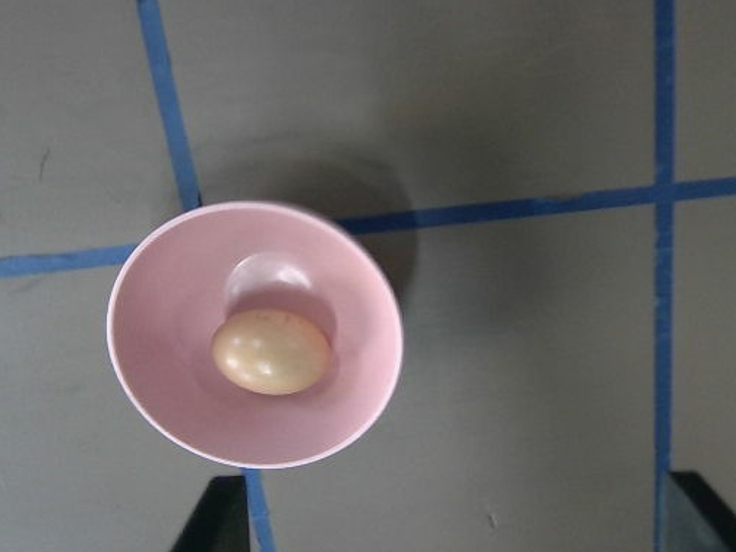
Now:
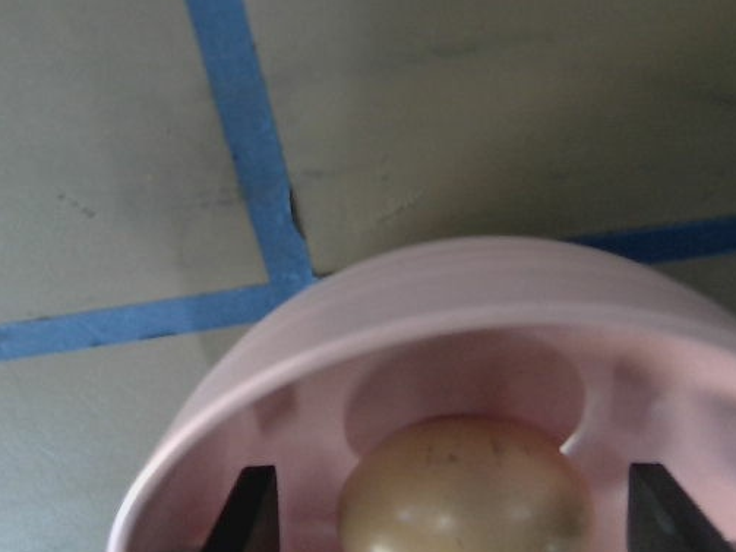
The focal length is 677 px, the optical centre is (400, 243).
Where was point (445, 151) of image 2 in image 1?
[258, 180]
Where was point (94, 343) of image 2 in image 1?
[112, 262]
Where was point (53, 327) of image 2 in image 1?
[96, 253]
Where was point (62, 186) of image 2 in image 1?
[109, 189]
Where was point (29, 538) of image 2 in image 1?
[66, 378]
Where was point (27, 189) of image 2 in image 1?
[95, 190]
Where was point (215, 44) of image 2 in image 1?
[172, 136]
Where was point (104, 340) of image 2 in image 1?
[117, 261]
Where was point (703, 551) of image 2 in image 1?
on the gripper
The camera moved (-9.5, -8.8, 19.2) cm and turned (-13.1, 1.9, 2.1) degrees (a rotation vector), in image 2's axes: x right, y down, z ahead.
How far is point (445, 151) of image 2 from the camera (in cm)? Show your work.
Match in image 1: (258, 180)
Lens distortion: small
With the camera's turn undone = (258, 180) rotated by (13.1, -1.9, -2.1) degrees = (221, 23)
Disparity in x = 221 - 445 = -224 px
Pixels from centre = 221 - 400 = -179 px
Depth = (focal length · move right - pixels from centre · move ahead) / disparity = (677 · (-9.5) - (-179) · 19.2) / (-224) = (-6431.5 - (-3436.8)) / (-224) = -2994.7 / (-224) = 13.4 cm
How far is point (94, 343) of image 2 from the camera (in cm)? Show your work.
Match in image 1: (112, 262)
Lens distortion: small
With the camera's turn undone = (112, 262) rotated by (13.1, -1.9, -2.1) degrees = (77, 116)
Disparity in y = 116 - 343 = -227 px
Pixels from centre = 116 - 243 = -127 px
Depth = (focal length · move down - pixels from centre · move ahead) / disparity = (677 · (-8.8) - (-127) · 19.2) / (-227) = (-5957.6 - (-2438.4)) / (-227) = -3519.2 / (-227) = 15.5 cm
